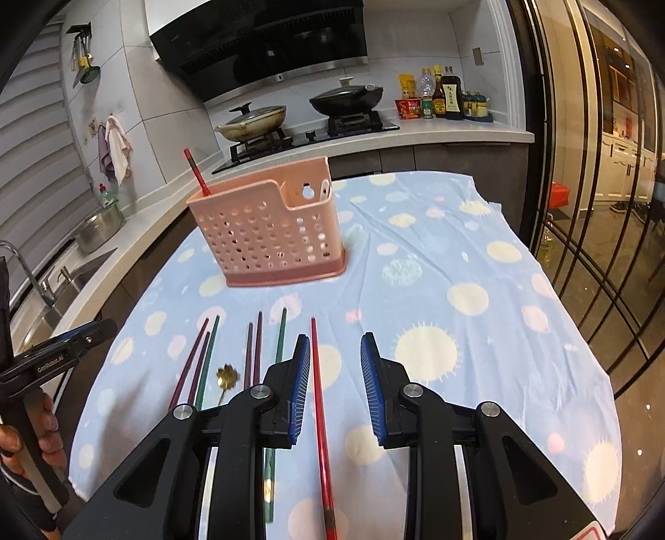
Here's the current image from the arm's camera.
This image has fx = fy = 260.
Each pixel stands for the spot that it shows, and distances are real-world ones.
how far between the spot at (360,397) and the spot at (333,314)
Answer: I'd say 10.7cm.
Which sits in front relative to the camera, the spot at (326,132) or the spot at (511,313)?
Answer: That would be the spot at (511,313).
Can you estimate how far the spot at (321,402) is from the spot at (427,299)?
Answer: Roughly 15.9cm.
